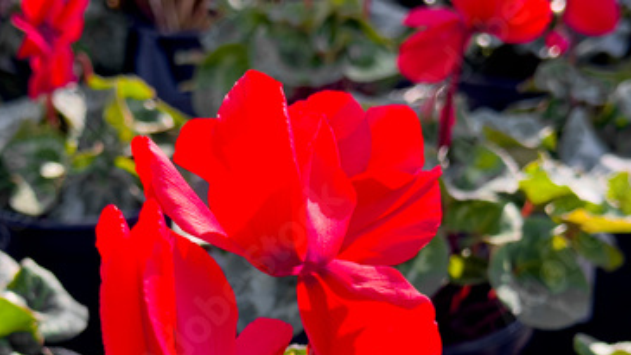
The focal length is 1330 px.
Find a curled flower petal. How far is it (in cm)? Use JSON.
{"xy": [251, 174], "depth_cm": 23.8}
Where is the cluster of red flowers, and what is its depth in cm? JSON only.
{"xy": [280, 224], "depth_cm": 23.9}
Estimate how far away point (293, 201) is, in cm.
23.7
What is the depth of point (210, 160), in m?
0.248
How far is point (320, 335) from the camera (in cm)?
24.0
